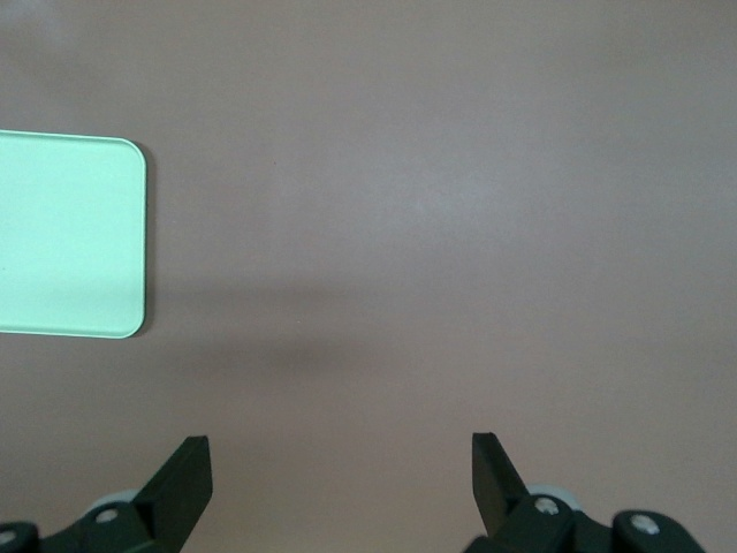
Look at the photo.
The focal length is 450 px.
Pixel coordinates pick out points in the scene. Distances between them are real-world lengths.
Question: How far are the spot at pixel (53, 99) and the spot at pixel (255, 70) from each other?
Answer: 10.5 in

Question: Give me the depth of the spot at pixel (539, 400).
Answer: 24.6 in

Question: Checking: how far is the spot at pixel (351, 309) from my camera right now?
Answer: 24.0 in

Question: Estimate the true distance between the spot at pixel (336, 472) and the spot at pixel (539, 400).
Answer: 12.0 in

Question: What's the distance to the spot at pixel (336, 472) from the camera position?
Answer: 24.9 in

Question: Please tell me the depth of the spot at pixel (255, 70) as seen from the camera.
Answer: 22.6 in

